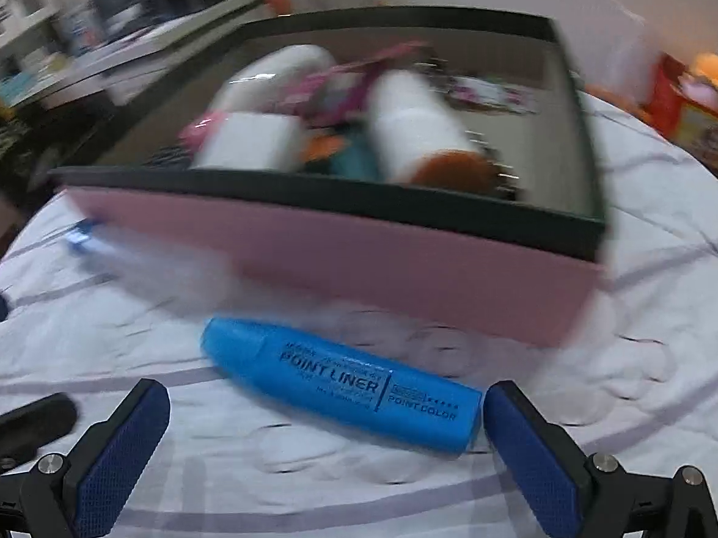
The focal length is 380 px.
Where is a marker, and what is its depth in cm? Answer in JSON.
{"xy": [343, 385], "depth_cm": 11.4}
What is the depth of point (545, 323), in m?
0.11
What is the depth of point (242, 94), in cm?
20.6
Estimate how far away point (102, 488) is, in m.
0.07
